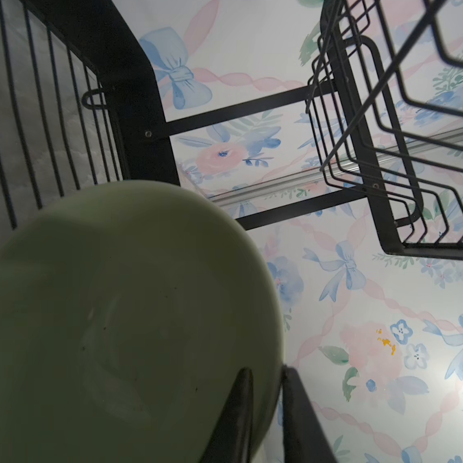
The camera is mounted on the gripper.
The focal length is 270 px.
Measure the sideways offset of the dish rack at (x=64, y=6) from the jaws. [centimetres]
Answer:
The TCP must translate sideways to align with the dish rack at (x=64, y=6), by 12.9 cm to the left.
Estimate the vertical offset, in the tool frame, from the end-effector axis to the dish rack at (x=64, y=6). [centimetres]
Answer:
The gripper's vertical error to the dish rack at (x=64, y=6), expressed in its own frame, is 12.5 cm up.
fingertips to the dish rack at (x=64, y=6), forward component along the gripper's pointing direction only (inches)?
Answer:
Depth-wise, along the approach, the dish rack at (x=64, y=6) lies in front of the fingers by 5.9 in.
